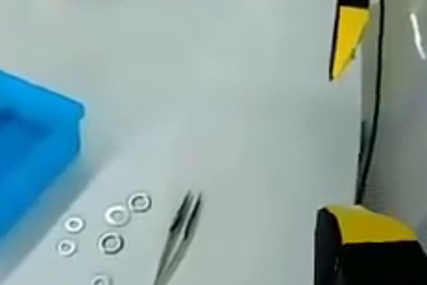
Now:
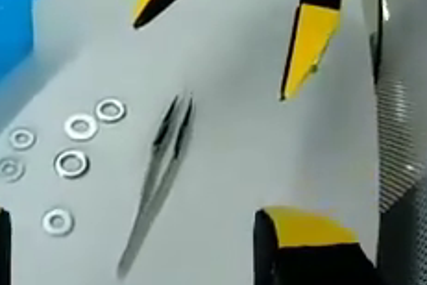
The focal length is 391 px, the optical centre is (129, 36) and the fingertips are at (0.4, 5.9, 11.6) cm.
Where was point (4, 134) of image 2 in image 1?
[61, 221]
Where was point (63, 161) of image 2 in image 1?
[105, 241]
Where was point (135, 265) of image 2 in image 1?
out of view
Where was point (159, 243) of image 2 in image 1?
out of view
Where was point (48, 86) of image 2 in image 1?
[92, 183]
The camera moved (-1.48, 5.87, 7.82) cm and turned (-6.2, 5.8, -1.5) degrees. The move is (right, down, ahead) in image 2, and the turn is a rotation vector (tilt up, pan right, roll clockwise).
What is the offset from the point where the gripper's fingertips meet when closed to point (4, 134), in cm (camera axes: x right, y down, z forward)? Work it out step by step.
In image 1: (61, 221)
Lens distortion: too large to triangulate
Estimated depth ≈ 21.6 cm
Right of the camera ≈ -7.3 cm
Down from the camera ≈ 5.7 cm
From the fingertips = (right, down, depth) − fingertips = (-7.3, 5.7, 21.6) − (0.4, 5.9, 11.6) = (-7.7, -0.2, 10.0) cm
Between the fingers? no
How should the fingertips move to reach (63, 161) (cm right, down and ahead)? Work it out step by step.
In image 1: (105, 241)
Lens distortion: too large to triangulate
Estimated depth ≈ 20.4 cm
Right of the camera ≈ -3.6 cm
Down from the camera ≈ 6.9 cm
From the fingertips = (right, down, depth) − fingertips = (-3.6, 6.9, 20.4) − (0.4, 5.9, 11.6) = (-4.0, 1.0, 8.8) cm
Between the fingers? no
